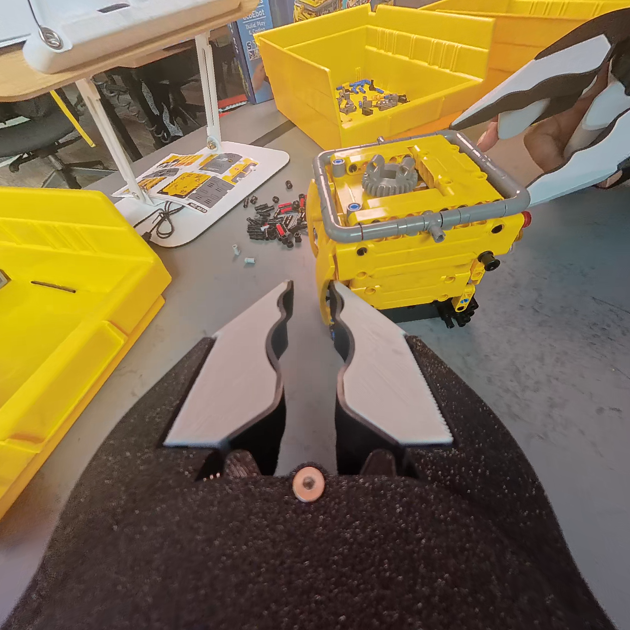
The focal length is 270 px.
Seen from the camera, the surface at x=545, y=145 lies at a depth of 24.4 cm.
The range from the camera to the surface at x=59, y=84 is 20.1 cm.
Looking through the camera, the surface at x=509, y=491 is about 5.5 cm away.
The photo places the surface at x=478, y=66 at a depth of 33.2 cm.
The depth at the surface at x=583, y=483 is 14.3 cm.
Looking through the camera, the surface at x=402, y=323 is about 21.2 cm away.
